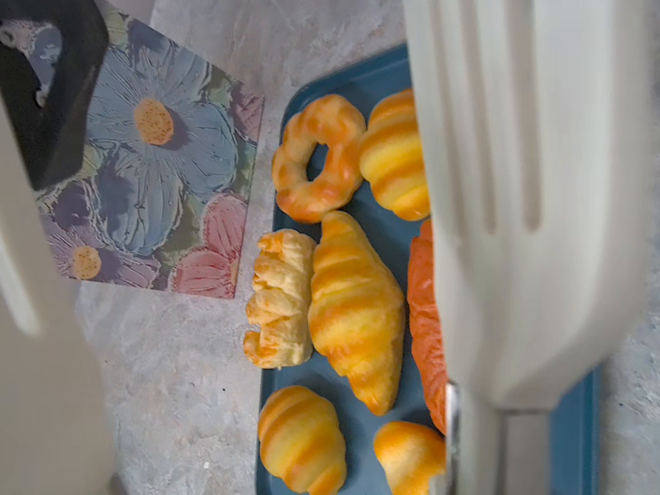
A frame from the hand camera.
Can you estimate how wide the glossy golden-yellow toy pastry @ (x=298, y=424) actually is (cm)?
The real width of the glossy golden-yellow toy pastry @ (x=298, y=424) is roughly 6.4 centimeters.

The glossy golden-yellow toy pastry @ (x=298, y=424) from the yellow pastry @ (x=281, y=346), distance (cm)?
The glossy golden-yellow toy pastry @ (x=298, y=424) and the yellow pastry @ (x=281, y=346) are 6.0 centimeters apart.

